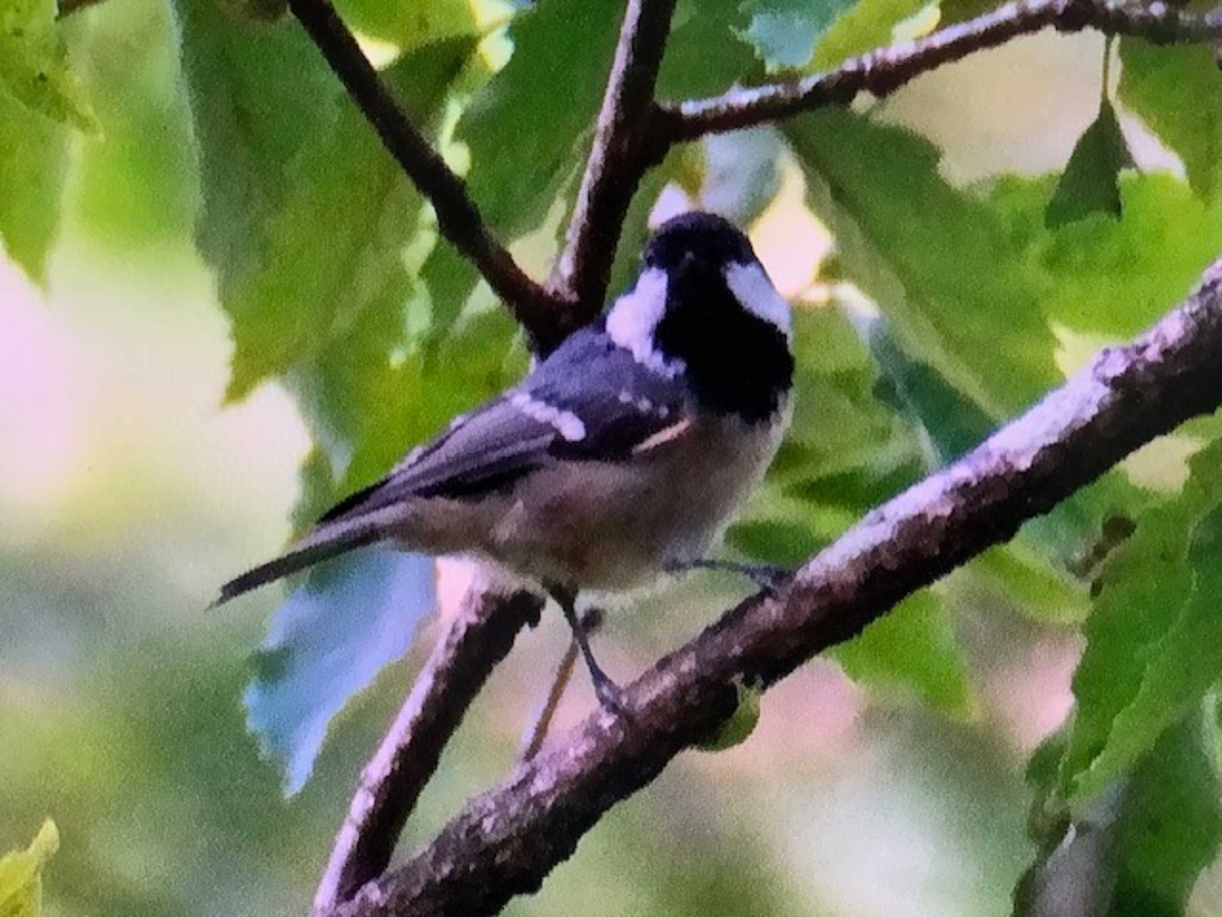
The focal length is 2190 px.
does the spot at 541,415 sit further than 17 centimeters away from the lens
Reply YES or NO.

YES

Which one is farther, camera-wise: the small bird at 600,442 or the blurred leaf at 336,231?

small bird

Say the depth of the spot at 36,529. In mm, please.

458

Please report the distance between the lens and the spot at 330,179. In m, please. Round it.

0.31

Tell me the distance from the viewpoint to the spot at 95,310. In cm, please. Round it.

45

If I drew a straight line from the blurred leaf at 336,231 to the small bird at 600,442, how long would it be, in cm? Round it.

7

